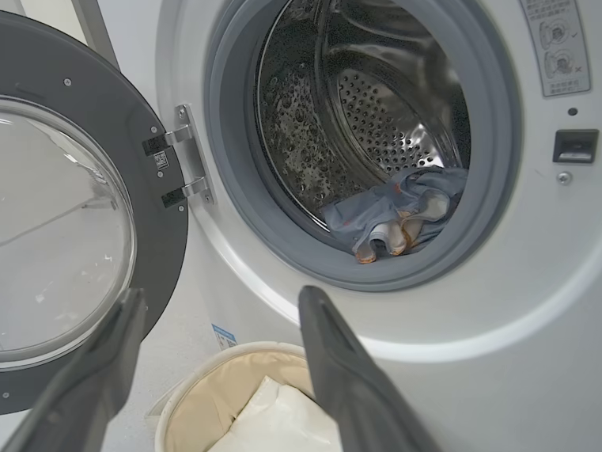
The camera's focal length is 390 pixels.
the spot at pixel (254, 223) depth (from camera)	504 mm
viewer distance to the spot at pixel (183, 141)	484 mm
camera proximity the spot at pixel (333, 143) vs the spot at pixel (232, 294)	the spot at pixel (232, 294)
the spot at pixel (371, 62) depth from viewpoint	643 mm
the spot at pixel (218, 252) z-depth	552 mm
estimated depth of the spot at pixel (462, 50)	271 mm
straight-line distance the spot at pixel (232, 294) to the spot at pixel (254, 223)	142 mm
